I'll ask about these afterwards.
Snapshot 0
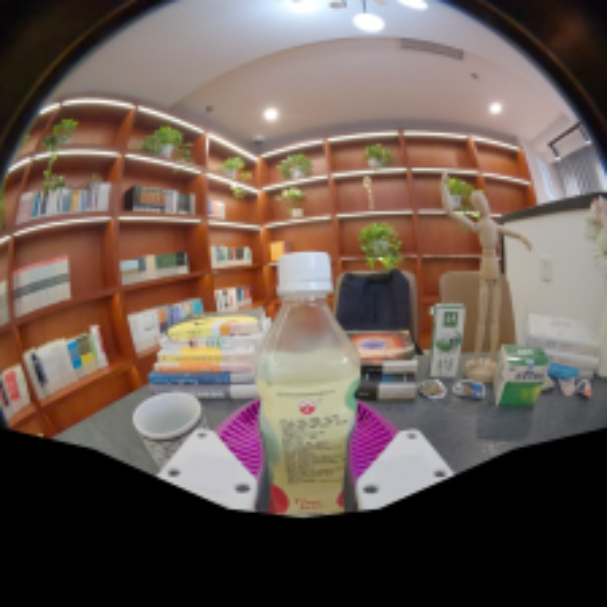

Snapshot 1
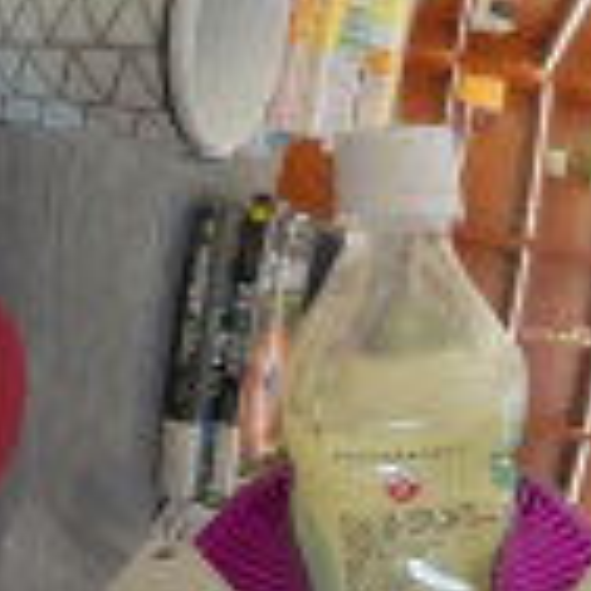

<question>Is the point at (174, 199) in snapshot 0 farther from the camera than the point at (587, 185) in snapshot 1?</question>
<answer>No</answer>
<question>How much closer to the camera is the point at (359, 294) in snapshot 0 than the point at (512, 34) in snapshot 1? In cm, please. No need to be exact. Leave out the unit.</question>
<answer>129</answer>
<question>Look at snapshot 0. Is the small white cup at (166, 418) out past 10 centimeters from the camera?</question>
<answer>Yes</answer>
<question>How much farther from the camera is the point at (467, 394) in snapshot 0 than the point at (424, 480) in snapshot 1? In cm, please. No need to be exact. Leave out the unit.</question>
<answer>19</answer>
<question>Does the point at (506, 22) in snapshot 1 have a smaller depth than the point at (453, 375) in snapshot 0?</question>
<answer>No</answer>
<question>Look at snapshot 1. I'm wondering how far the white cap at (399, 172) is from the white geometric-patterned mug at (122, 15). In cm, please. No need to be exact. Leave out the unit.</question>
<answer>8</answer>
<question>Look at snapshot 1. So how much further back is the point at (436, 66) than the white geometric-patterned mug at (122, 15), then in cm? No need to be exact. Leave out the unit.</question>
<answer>228</answer>
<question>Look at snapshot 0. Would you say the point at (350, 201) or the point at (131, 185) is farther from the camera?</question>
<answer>point at (350, 201)</answer>
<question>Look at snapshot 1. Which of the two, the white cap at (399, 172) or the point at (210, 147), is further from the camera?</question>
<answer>point at (210, 147)</answer>
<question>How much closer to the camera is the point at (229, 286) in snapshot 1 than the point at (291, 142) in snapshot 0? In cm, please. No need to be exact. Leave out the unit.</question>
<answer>179</answer>
